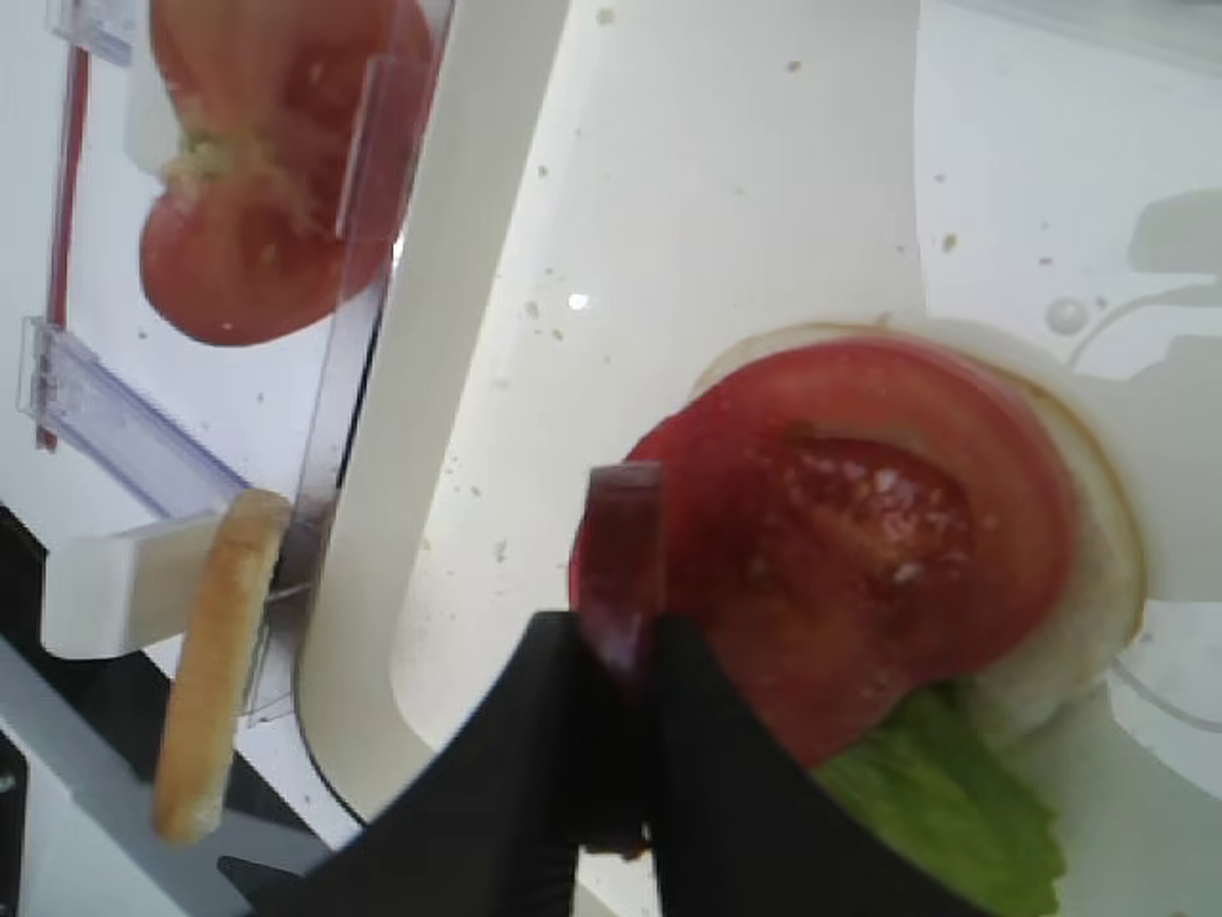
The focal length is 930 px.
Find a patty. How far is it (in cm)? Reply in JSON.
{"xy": [623, 574], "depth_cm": 10.9}
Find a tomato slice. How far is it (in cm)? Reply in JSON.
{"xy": [898, 554], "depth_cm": 14.8}
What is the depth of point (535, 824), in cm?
7.8
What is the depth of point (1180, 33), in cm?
13.9
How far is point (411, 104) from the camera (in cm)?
19.5
